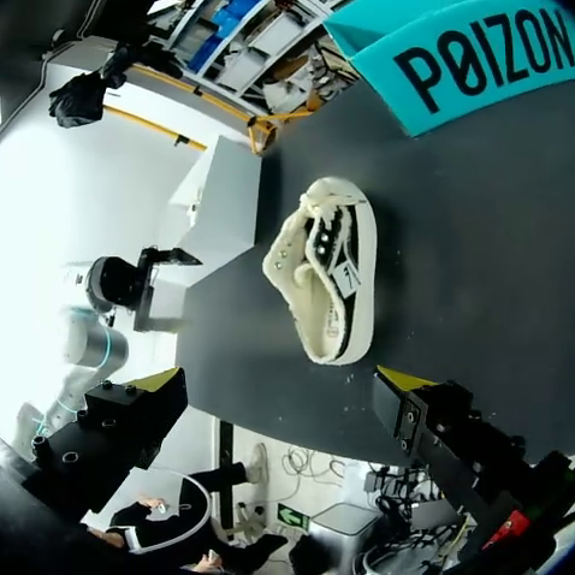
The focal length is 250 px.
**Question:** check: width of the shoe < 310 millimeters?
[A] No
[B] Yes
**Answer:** [B] Yes

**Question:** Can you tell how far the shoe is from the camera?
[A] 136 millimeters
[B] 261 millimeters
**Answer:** [B] 261 millimeters

